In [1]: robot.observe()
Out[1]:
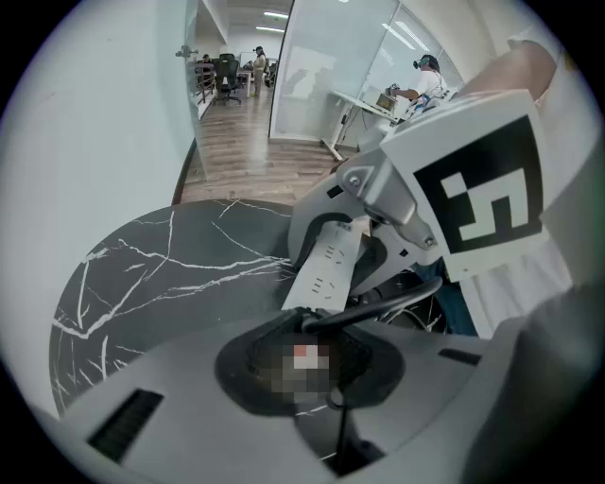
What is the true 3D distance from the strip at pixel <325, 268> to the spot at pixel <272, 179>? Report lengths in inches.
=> 55.3 inches
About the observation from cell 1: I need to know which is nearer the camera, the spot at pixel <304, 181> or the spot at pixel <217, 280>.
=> The spot at pixel <217, 280>
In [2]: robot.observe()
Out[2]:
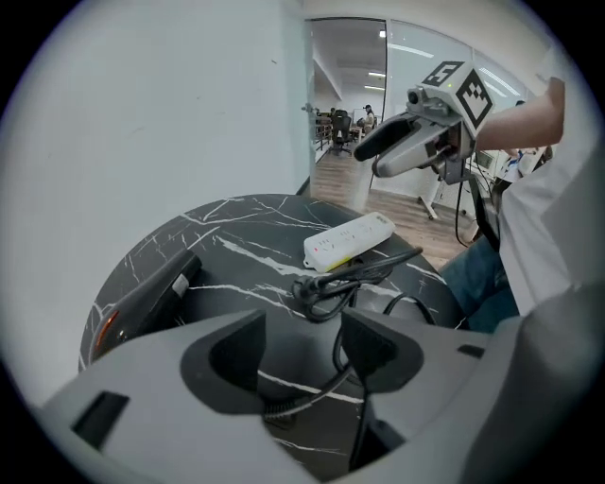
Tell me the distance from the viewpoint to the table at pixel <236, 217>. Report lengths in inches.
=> 13.1 inches
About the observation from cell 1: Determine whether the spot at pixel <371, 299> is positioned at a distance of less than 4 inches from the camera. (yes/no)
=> No
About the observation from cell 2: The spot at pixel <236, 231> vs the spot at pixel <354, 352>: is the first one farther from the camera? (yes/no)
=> Yes
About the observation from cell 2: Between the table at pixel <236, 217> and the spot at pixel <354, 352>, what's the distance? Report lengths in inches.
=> 13.8 inches
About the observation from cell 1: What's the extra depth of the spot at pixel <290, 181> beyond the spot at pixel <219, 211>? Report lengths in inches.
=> 47.0 inches
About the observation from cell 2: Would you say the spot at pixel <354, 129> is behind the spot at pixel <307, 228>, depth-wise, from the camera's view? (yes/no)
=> Yes
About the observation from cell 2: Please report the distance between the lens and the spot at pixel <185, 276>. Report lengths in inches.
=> 6.9 inches
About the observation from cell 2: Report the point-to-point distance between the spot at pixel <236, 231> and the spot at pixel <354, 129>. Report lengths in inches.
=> 165.9 inches
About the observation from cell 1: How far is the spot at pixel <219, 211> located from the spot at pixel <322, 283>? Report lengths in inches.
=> 6.9 inches
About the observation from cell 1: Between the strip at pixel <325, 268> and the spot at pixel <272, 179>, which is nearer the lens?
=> The strip at pixel <325, 268>
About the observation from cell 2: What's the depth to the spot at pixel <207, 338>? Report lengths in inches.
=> 1.8 inches
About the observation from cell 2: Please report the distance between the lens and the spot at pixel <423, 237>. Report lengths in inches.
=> 51.2 inches
